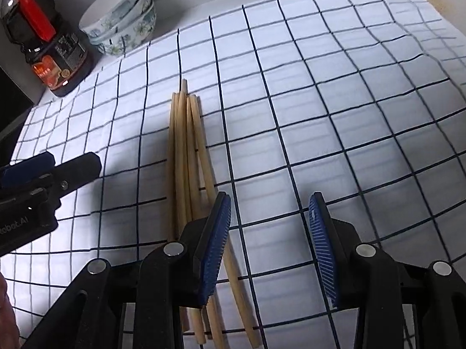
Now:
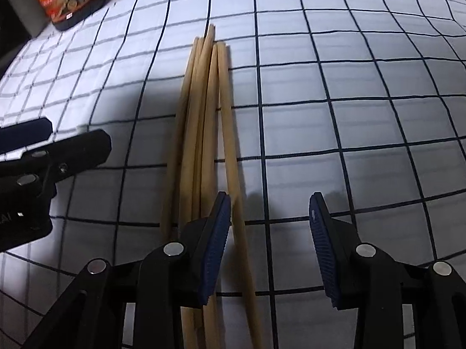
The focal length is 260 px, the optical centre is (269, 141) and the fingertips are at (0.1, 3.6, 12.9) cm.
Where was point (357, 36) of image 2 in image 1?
[300, 65]
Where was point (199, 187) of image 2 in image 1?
[191, 210]
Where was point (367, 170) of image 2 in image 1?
[315, 176]
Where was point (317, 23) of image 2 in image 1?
[267, 60]
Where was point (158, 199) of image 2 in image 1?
[163, 223]
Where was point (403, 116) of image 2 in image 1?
[341, 128]
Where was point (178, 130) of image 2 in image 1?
[170, 170]
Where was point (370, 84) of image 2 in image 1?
[312, 107]
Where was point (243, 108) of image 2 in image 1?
[214, 146]
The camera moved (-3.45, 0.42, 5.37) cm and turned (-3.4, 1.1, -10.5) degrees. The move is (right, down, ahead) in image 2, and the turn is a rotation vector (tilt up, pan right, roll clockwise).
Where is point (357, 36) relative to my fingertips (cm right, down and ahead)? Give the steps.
Same point in image 1: (300, 65)
Lens distortion: too large to triangulate
Depth by eye ≈ 20.8 cm
Right of the camera ≈ 7.8 cm
Down from the camera ≈ -9.3 cm
From the fingertips = (right, down, depth) − fingertips = (7.8, -9.3, 20.8) − (0.1, 3.6, 12.9) = (7.7, -12.9, 7.9) cm
Is that point where the fingertips would close? no
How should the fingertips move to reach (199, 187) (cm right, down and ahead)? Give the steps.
Same point in image 1: (191, 210)
Lens distortion: too large to triangulate
Depth by eye ≈ 14.6 cm
Right of the camera = (x − centre x) × depth ÷ focal length = (199 − 269) × 14.6 ÷ 260 = -3.9 cm
Down from the camera = (y − centre y) × depth ÷ focal length = (187 − 141) × 14.6 ÷ 260 = 2.6 cm
From the fingertips = (right, down, depth) − fingertips = (-3.9, 2.6, 14.6) − (0.1, 3.6, 12.9) = (-4.0, -1.0, 1.7) cm
Is that point where the fingertips would close? no
